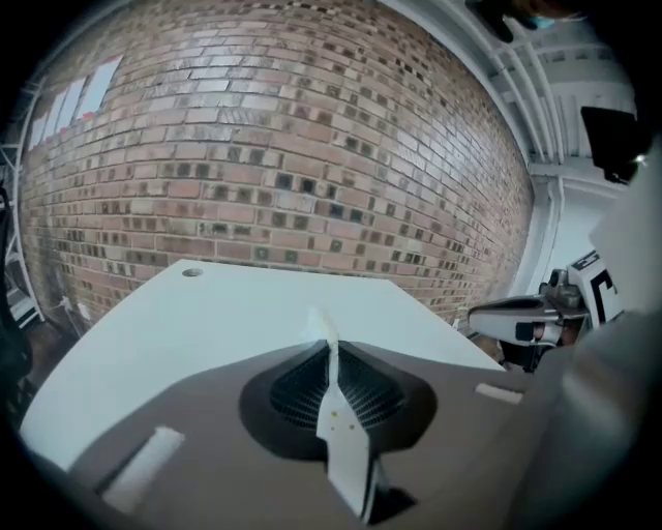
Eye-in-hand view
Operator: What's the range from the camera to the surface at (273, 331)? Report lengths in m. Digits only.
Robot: 0.251
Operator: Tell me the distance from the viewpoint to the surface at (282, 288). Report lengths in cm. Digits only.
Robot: 40.3
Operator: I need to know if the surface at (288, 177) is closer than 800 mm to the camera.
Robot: yes
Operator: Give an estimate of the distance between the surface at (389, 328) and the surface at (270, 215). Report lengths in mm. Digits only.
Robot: 459
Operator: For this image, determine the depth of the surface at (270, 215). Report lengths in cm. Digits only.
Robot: 46.0
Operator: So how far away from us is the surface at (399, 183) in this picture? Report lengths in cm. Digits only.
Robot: 54.5
